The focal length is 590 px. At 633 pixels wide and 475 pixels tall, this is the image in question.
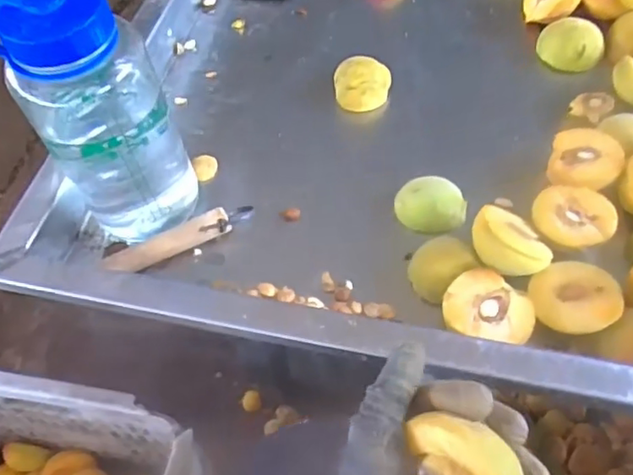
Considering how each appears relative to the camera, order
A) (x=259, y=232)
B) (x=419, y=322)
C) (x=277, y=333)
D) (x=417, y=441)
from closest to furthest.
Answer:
1. (x=417, y=441)
2. (x=277, y=333)
3. (x=419, y=322)
4. (x=259, y=232)

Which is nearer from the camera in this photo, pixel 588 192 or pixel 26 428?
pixel 588 192

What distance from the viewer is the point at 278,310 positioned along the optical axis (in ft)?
1.357

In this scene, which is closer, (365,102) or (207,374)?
(365,102)

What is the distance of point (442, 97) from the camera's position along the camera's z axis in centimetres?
60.6

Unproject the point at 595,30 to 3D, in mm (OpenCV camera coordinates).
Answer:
(284, -211, 597)

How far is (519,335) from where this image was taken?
41.1cm

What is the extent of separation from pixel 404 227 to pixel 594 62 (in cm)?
28.1

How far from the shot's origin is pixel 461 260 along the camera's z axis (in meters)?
0.455

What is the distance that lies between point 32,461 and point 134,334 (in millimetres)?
199

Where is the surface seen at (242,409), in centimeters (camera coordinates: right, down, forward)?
(-10.5, 24.2, 83.9)

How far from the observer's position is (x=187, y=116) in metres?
0.578

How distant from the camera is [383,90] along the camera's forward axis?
1.886ft

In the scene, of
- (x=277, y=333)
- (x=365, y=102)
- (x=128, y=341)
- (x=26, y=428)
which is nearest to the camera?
(x=277, y=333)

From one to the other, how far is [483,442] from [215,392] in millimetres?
635

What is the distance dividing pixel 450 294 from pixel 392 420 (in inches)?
5.91

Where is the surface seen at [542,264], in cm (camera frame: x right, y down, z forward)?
(16.6, 2.0, 43.3)

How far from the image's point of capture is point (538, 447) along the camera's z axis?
62.9 centimetres

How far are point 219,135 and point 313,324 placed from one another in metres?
0.246

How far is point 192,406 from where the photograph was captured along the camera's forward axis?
33.47 inches

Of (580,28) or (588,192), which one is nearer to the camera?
(588,192)

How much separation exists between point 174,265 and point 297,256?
0.102 meters

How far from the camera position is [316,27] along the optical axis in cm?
64.8
